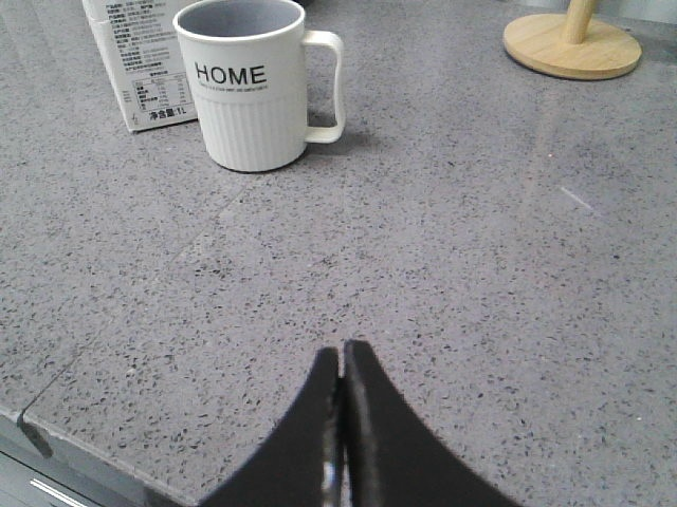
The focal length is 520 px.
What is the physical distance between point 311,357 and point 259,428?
1.62 inches

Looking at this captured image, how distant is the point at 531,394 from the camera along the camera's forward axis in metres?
0.232

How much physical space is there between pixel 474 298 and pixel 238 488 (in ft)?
0.740

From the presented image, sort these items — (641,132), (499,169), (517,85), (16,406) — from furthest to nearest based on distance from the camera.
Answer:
(517,85) > (641,132) > (499,169) > (16,406)

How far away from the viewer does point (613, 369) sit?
0.242 metres

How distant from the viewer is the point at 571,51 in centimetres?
47.3

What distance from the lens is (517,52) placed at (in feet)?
1.563

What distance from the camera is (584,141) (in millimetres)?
390

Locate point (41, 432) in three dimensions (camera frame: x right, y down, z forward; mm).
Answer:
(-132, 83, 229)

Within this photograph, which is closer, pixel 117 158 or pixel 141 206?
pixel 141 206

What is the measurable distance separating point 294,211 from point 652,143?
10.64 inches

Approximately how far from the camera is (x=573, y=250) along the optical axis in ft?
0.989

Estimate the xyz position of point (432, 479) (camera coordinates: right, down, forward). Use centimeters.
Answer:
(1.1, 3.0, 6.6)

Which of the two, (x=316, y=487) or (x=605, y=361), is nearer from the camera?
(x=316, y=487)

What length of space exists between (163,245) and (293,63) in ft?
0.448

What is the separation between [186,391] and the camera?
0.772 ft

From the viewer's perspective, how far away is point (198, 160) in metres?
0.379

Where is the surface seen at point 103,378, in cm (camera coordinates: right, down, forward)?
(-11.1, 6.3, 24.1)

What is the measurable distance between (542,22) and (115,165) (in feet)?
1.380

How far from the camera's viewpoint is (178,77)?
15.27 inches

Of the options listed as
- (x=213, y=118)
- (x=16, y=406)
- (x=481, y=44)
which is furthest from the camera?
(x=481, y=44)

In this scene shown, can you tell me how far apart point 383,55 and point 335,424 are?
1.589ft

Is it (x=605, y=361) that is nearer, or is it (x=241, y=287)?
(x=605, y=361)
